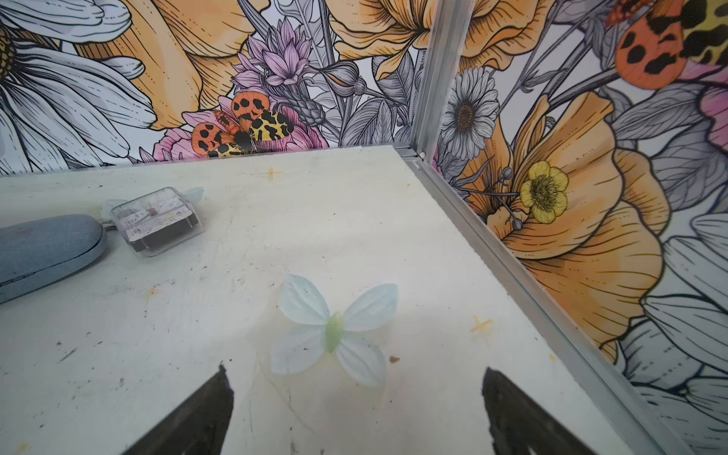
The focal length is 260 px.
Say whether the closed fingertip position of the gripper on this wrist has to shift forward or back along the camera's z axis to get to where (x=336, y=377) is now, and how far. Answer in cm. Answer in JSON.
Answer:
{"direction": "forward", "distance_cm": 8.7}

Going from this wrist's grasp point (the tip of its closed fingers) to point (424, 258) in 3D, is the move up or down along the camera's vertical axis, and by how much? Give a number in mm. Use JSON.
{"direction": "up", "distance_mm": 33}

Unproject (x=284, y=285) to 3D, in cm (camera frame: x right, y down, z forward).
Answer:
(-6.6, 3.8, 23.1)

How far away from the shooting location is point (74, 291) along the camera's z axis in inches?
8.39

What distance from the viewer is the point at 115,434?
15.0cm

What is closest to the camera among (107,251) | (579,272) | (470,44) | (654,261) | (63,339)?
(63,339)

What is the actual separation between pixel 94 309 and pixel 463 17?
1.688 ft

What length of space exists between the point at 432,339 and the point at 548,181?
219 millimetres

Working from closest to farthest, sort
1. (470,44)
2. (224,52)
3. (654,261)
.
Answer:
(654,261) < (224,52) < (470,44)

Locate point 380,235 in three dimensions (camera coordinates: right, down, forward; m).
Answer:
(0.026, -0.005, 0.283)

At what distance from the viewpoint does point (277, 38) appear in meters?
0.34

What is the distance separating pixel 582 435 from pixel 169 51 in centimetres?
53.1

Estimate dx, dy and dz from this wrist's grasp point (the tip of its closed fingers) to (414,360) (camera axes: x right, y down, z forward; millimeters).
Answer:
(45, 34, 99)

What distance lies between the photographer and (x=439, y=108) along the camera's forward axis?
433 mm

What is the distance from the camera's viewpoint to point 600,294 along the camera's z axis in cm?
25.1

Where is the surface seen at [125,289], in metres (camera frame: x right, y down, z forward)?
(-0.197, 0.039, 0.217)

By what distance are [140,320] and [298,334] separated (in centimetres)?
12.5

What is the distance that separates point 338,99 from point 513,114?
0.826ft

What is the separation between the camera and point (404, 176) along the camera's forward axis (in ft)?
1.22

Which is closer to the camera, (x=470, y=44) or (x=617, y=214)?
(x=617, y=214)

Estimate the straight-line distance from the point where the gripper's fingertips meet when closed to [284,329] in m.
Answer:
0.12

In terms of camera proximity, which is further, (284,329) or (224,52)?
(224,52)

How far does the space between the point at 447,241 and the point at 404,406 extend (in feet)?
0.55

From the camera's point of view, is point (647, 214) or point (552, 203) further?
point (552, 203)

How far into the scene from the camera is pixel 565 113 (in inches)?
10.11

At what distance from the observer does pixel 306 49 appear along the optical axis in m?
0.36

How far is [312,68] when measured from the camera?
37.3 centimetres
